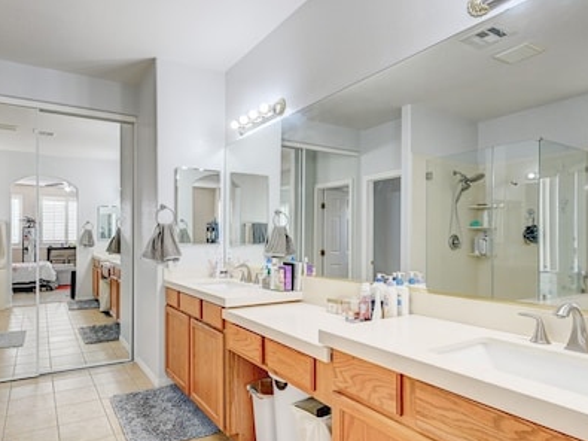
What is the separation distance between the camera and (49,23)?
2.47 meters

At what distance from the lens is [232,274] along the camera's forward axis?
9.79ft

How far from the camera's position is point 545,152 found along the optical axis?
1395 mm

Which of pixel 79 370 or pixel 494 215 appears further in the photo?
pixel 79 370

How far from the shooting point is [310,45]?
2394 millimetres

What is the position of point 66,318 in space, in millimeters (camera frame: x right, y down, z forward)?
(-2623, 1121, 3952)

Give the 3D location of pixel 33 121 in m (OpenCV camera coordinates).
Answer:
(-2.34, -0.88, 3.15)

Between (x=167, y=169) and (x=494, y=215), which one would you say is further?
(x=167, y=169)

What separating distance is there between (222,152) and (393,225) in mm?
1887

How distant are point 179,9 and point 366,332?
228 cm

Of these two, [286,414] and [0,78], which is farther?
[0,78]

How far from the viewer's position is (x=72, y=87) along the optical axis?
3255mm

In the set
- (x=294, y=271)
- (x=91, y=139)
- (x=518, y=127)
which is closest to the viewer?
(x=518, y=127)

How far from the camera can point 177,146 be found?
304 cm

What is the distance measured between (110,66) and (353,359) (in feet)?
10.3

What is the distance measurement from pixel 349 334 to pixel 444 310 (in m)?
0.55

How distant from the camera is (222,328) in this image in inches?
79.8

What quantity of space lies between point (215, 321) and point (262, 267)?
711mm

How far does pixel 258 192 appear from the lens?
2.94 meters

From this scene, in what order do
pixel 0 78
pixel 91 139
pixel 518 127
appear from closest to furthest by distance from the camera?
pixel 518 127
pixel 0 78
pixel 91 139

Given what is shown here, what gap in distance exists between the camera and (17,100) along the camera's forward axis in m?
2.98

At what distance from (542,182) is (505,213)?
15cm

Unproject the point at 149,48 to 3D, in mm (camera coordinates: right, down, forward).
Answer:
(-1132, -1316, 2865)
